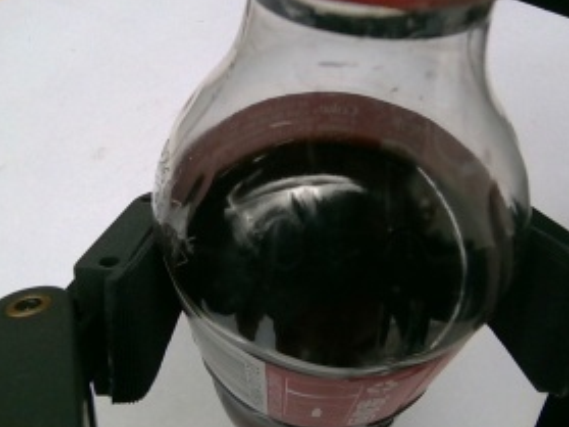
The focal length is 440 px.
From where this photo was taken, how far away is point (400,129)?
6.7 centimeters

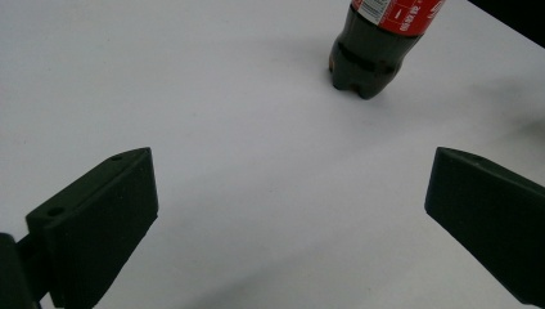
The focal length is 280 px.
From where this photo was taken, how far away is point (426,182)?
20.5 centimeters

